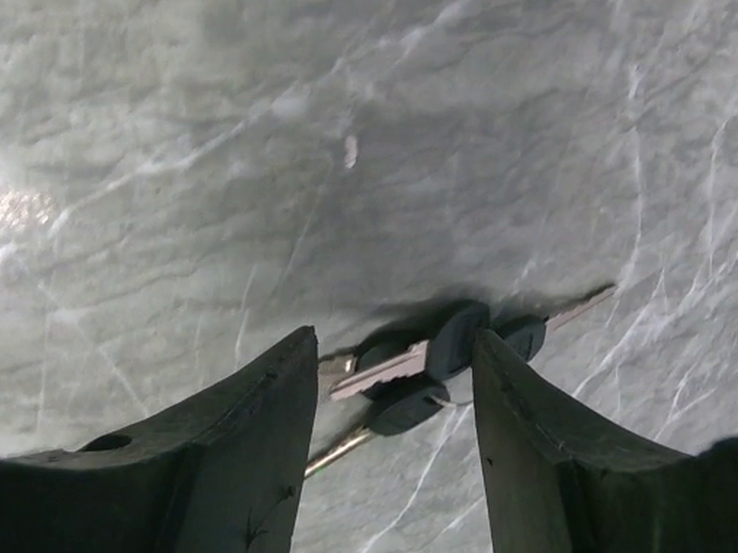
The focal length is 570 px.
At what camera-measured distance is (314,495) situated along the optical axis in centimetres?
20.9

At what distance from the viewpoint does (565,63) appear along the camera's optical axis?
0.16 meters

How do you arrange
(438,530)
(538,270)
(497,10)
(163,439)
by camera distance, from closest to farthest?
(163,439) → (497,10) → (538,270) → (438,530)

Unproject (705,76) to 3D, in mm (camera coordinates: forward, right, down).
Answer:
(176, 109, -65)

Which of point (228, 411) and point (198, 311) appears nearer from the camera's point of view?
point (228, 411)

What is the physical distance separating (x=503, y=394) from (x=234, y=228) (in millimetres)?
87

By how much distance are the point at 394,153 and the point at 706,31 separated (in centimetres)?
10.7

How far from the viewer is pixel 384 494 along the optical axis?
0.22 m

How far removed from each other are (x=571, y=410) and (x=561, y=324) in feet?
0.40

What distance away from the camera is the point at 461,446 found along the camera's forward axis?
0.22 m

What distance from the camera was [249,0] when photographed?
5.03 inches

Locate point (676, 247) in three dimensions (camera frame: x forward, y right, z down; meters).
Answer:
(0.209, 0.117, -0.011)

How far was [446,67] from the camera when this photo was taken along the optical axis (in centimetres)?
14.9

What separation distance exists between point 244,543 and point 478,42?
0.13 meters

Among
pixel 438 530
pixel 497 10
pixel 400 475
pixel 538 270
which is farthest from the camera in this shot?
pixel 438 530

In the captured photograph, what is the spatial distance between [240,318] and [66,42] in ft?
0.26

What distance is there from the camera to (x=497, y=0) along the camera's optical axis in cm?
14.4

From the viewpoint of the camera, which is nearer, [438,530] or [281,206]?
[281,206]

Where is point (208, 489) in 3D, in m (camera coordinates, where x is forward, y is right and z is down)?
(0.075, -0.021, 0.028)

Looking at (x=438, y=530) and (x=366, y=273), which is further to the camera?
(x=438, y=530)

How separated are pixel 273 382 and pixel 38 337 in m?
0.08

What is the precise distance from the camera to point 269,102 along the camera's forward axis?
0.458 feet

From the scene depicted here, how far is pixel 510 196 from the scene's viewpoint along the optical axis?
0.17m
